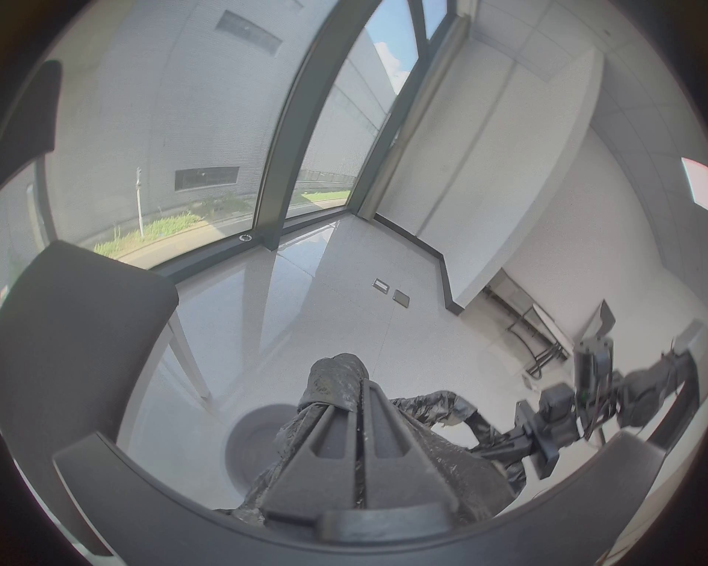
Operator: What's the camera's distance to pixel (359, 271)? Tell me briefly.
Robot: Roughly 1315 mm from the viewpoint.
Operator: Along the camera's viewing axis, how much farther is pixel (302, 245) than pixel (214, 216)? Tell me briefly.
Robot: Estimated 520 mm.
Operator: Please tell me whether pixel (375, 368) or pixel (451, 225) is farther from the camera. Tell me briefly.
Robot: Pixel (451, 225) lies farther out.
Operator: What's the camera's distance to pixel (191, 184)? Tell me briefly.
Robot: I'd say 530 mm.
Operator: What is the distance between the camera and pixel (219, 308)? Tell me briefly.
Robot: 653 mm.
